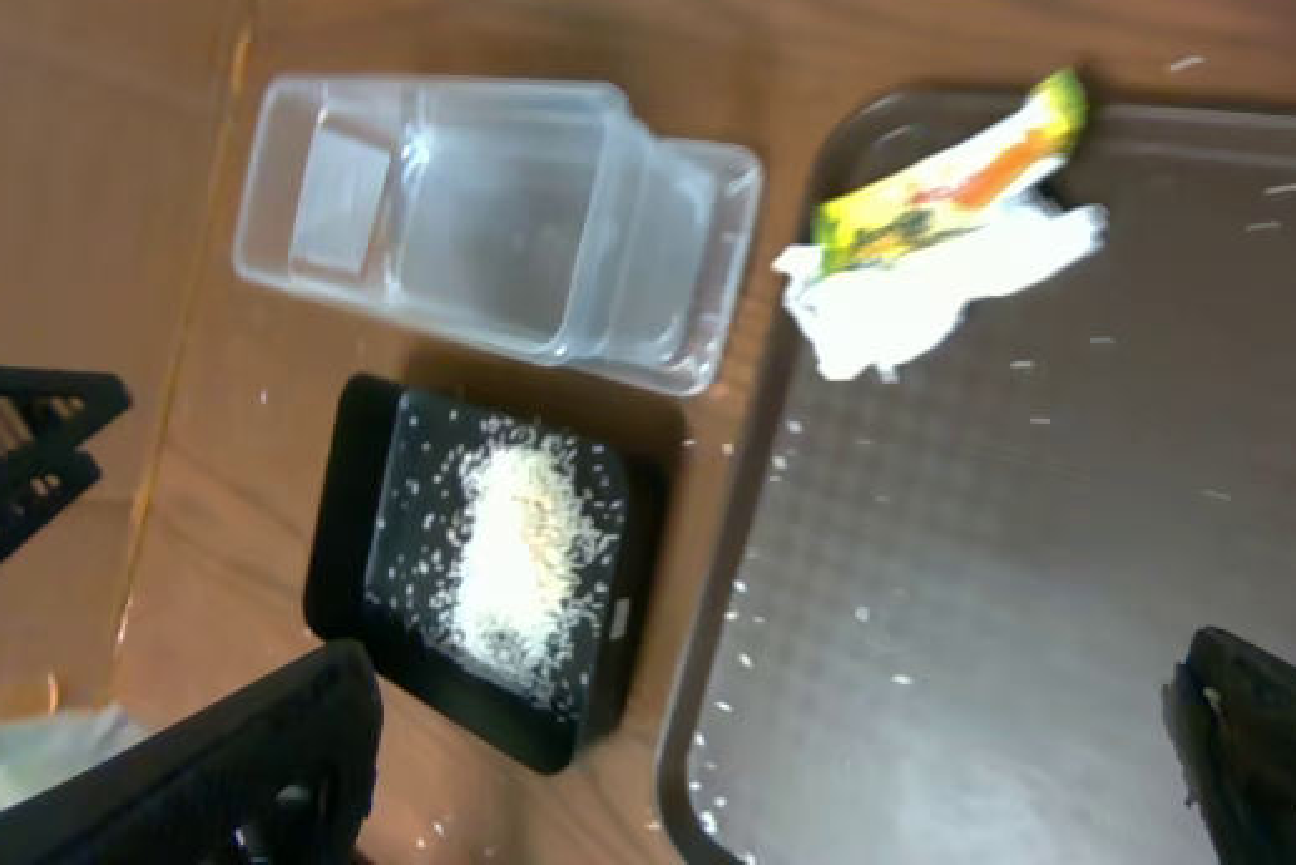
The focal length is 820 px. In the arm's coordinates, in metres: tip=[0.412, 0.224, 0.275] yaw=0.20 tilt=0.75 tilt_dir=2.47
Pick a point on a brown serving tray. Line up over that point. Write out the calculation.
Brown serving tray: pixel (1184, 450)
Going straight down, the gripper lands at: (1121, 566)
Offset right in the picture ≈ 0.026 m
Offset up in the picture ≈ 0.048 m
Picture right, in the arm's axes = (cos(yaw), sin(yaw)) = (cos(0.20), sin(0.20)) = (0.980, 0.199)
Picture up, in the arm's axes = (-sin(yaw), cos(yaw)) = (-0.199, 0.980)
Move = offset right · picture right + offset up · picture up = 0.026 · (0.980, 0.199) + 0.048 · (-0.199, 0.980) = (0.016, 0.052) m
Target = tip + move = (0.412, 0.224) + (0.016, 0.052) = (0.428, 0.276) m
Length of the move = √(0.016² + 0.052²) = 0.054 m
Lined up already (within 0.02 m)? 0.054 ≥ 0.02, so no
